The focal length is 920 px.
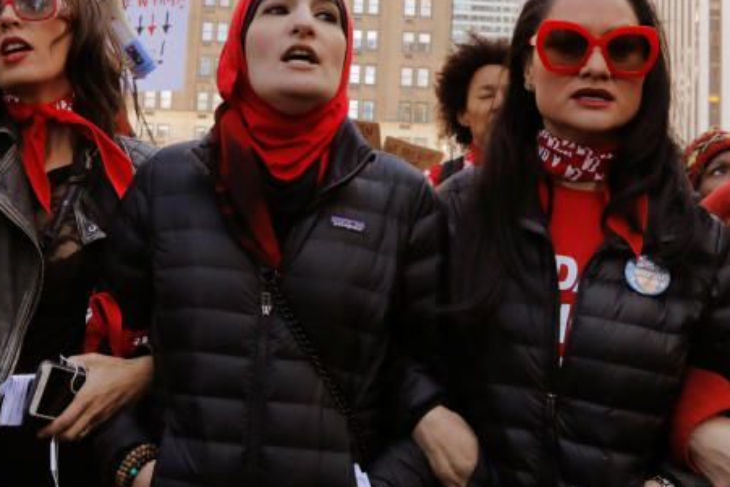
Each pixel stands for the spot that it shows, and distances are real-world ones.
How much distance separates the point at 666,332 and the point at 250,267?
1024mm

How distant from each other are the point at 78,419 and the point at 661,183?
1570 mm

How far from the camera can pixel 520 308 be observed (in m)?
2.31

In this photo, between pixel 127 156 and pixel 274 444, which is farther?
pixel 127 156

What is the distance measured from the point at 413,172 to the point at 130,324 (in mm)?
857

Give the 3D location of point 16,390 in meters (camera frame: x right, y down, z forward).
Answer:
(-0.85, 0.35, 2.28)

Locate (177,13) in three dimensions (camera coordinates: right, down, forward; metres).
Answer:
(-1.61, -1.97, 7.70)

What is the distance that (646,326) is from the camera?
2.29 metres

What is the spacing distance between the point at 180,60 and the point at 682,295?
5.80 metres

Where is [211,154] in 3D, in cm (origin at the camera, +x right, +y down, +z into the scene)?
(-40, -23, 236)

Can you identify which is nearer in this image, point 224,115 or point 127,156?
point 224,115

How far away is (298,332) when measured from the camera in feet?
7.19

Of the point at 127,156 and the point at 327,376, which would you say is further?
the point at 127,156

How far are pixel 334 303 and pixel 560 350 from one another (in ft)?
1.85

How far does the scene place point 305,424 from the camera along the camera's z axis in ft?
7.04

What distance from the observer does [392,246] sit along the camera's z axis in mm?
2296

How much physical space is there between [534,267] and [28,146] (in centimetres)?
144

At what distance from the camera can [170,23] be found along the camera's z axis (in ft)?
25.3

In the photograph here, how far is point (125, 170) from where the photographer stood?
2.71 metres

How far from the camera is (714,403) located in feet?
7.59

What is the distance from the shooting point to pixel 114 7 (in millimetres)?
4417
